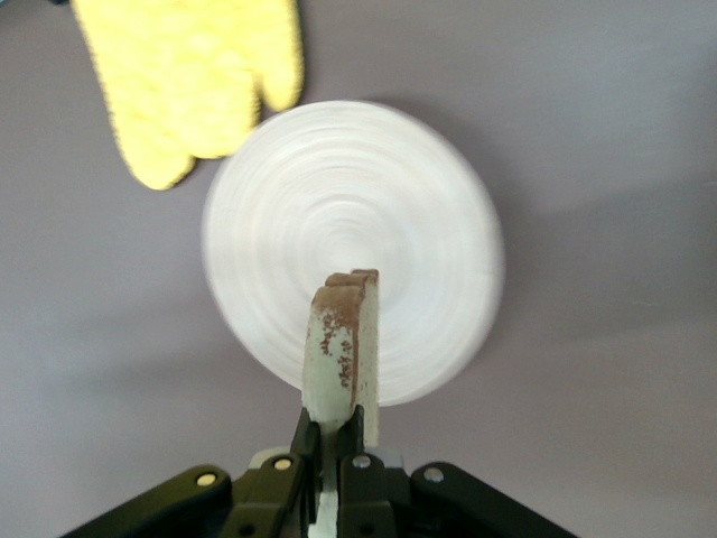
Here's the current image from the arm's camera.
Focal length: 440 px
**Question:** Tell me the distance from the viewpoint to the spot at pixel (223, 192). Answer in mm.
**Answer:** 443mm, roughly.

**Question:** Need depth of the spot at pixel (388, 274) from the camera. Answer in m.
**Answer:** Around 0.427m.

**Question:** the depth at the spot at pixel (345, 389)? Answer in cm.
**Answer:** The depth is 14.2cm.

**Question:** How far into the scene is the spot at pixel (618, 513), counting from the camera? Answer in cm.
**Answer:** 42.3cm or so.

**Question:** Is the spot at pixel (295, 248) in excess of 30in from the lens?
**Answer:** no

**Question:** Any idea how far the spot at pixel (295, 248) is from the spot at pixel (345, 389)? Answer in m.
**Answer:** Close to 0.332m.

